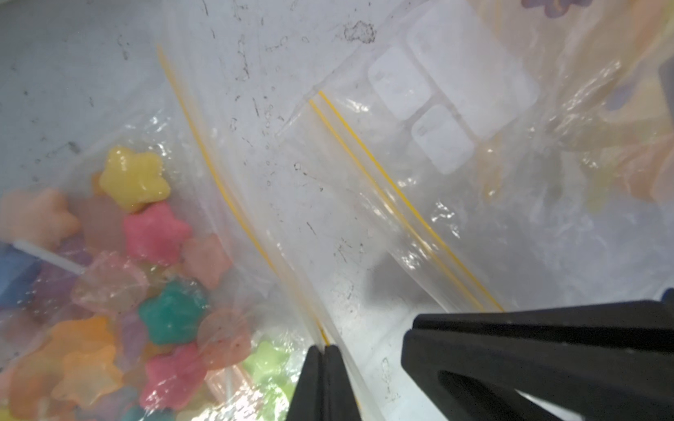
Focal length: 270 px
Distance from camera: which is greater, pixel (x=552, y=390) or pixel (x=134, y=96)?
pixel (x=134, y=96)
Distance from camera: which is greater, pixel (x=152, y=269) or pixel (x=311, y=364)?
pixel (x=152, y=269)
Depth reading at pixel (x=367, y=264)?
13.4cm
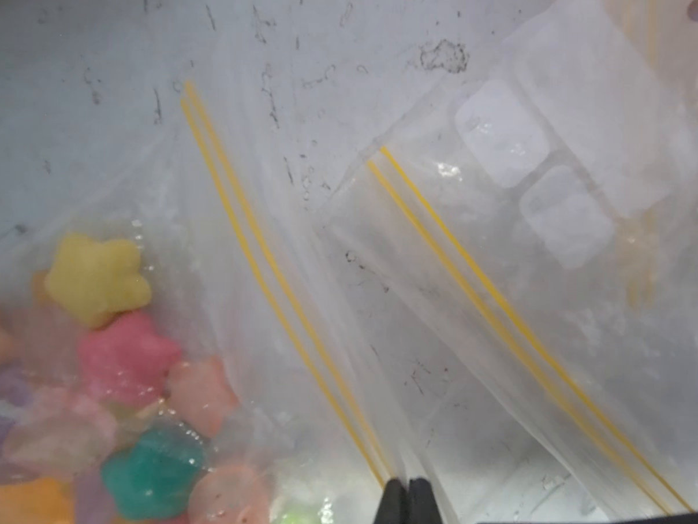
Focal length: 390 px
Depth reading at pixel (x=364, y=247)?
12.0cm
